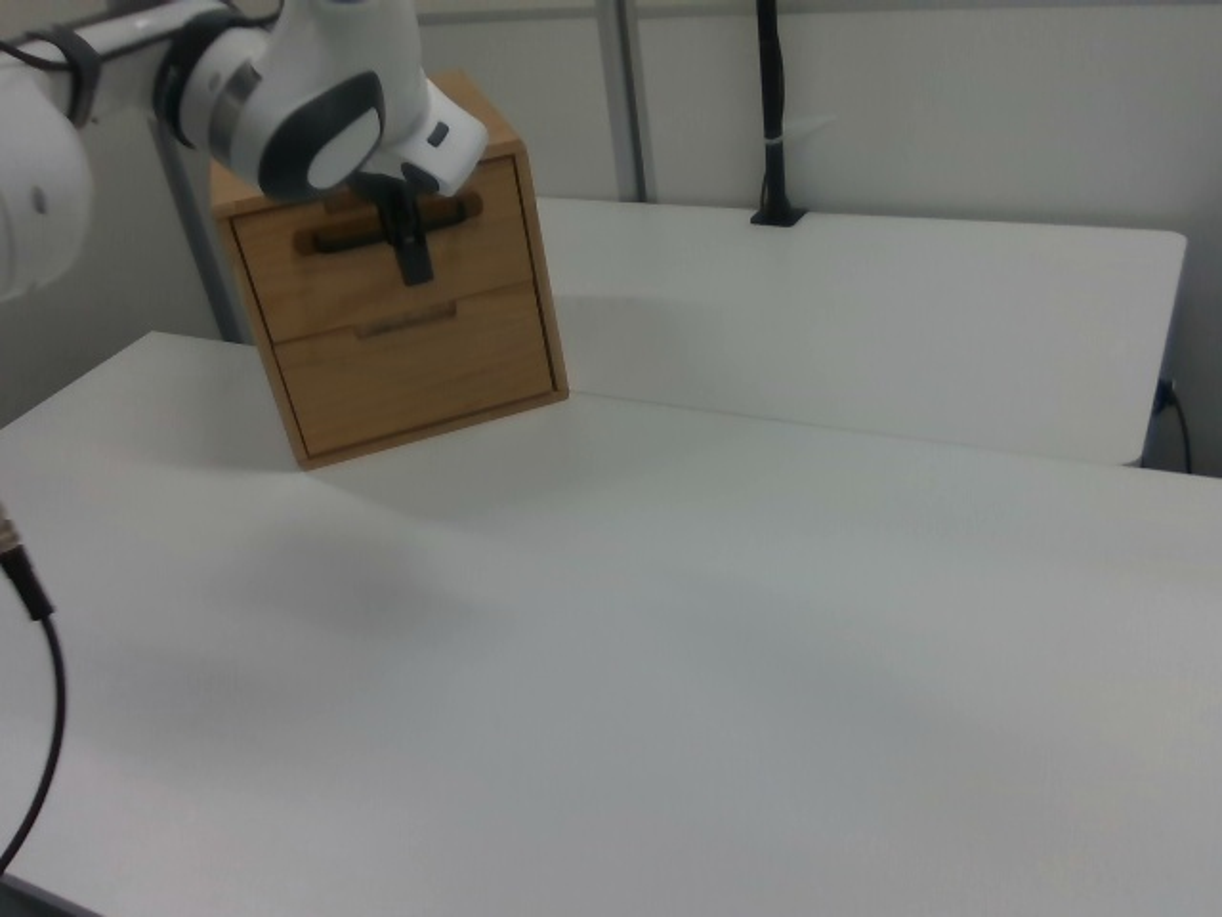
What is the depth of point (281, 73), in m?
0.78
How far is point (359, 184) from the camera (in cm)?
96.5
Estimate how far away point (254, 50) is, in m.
0.79
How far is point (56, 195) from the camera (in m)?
0.62
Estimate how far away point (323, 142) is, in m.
0.79
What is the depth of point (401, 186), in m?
0.96
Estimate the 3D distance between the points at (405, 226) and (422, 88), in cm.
14.1
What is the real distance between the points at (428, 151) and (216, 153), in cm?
16.4
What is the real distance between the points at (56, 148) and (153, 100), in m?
0.21
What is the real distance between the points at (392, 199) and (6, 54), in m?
0.33
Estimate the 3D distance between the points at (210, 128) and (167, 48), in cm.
6.1
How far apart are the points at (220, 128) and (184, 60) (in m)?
0.05
